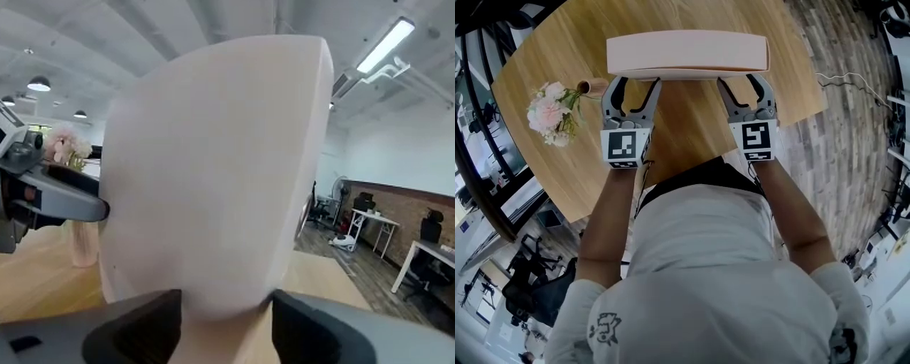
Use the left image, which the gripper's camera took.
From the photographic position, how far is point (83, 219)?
14.4 centimetres

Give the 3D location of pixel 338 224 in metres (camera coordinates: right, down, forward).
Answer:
(3.260, 1.157, 4.494)

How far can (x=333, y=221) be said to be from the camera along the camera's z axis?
178.20 inches

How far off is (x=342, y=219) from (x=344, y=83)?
319.1cm

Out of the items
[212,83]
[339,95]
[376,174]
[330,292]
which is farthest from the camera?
[376,174]

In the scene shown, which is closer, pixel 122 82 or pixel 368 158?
pixel 368 158

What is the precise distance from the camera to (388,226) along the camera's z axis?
8.501 ft

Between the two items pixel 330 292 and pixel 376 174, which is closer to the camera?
pixel 330 292

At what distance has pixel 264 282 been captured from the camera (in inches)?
2.55

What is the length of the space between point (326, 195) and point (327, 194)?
5.5cm

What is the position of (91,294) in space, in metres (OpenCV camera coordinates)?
(-0.256, 0.200, 0.231)

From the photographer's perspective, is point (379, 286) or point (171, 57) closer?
point (379, 286)

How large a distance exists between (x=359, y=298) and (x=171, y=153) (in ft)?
1.887

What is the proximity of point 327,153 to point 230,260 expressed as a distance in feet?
20.603

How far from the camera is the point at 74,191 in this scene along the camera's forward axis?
0.140 metres

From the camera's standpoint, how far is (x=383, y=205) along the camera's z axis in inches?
114.25

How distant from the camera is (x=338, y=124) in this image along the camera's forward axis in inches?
202.83

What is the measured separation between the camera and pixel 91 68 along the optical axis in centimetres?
404.2

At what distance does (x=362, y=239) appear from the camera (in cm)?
332.6

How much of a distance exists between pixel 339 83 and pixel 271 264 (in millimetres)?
3592

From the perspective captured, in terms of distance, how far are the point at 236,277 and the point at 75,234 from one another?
38.5 cm

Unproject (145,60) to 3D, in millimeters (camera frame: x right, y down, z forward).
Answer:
(-2188, -3379, 4102)

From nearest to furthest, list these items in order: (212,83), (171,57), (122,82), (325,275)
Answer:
(212,83), (325,275), (171,57), (122,82)
